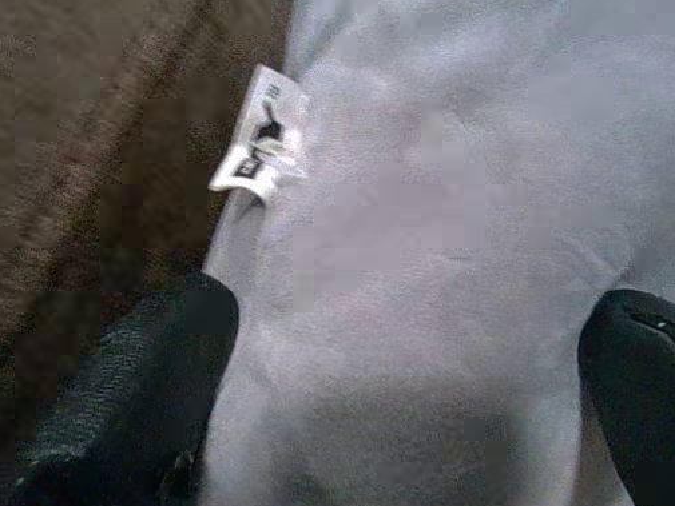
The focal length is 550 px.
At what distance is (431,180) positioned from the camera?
0.093m

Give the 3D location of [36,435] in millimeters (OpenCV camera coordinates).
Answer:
(-32, 20, 59)

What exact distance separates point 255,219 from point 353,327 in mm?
29

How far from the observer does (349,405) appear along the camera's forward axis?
0.268 feet

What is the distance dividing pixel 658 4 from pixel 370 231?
0.073 m

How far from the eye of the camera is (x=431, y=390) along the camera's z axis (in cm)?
8.2

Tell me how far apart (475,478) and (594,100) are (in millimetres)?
67

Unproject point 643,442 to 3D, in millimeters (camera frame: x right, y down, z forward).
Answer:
(45, 28, 78)

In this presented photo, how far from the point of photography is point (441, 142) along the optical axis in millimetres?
95

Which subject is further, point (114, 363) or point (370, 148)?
point (370, 148)

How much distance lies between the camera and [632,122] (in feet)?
0.307

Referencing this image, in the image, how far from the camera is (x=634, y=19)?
0.337 feet

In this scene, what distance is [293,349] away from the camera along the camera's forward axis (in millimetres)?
88

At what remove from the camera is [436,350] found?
8.3 cm

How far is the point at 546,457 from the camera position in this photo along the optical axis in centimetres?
8.9

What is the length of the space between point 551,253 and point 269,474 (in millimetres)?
57

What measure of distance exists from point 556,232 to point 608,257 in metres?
0.011

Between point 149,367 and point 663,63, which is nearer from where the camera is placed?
point 149,367

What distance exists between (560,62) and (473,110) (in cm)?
1.9

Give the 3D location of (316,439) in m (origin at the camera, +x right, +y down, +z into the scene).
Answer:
(-0.003, 0.029, 0.083)

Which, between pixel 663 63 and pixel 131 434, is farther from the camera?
pixel 663 63
